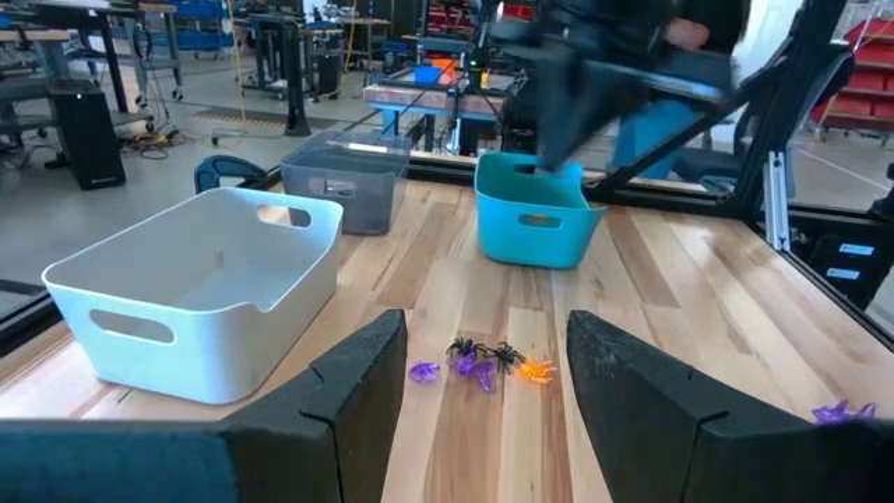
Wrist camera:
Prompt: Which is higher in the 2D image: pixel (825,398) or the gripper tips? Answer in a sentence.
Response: In the 2D image, the gripper tips appear higher than pixel (825,398).

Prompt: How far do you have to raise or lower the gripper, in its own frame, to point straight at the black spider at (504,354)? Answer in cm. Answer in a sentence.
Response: For the arm to point straight at the black spider at (504,354), its up/down shift in the gripper's frame is 14.8 cm down.

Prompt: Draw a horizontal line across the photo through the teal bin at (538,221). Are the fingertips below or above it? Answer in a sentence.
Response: In the photo, the fingertips are below the teal bin at (538,221).

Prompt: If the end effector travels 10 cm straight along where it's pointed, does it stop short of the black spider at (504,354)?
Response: Yes.

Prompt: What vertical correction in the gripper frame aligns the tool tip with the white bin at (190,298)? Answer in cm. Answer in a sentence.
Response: For the arm to point straight at the white bin at (190,298), its up/down shift in the tool frame is 11.9 cm down.

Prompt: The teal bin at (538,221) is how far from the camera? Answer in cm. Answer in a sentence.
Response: Seen from the camera, the teal bin at (538,221) lies at a depth of 50.8 cm.

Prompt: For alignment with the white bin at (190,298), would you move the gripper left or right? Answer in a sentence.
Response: For alignment with the white bin at (190,298), the direction of travel is left.

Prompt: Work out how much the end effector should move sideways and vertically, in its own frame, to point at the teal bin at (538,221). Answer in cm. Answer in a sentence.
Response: In gripper coordinates, pointing the fingers straight at the teal bin at (538,221) calls for a shift of 8.7 cm right and 8.2 cm down.

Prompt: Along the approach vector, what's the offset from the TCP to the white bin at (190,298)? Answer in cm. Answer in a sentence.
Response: In the gripper's forward direction, the gap from the tips to the white bin at (190,298) measures 27.0 cm.

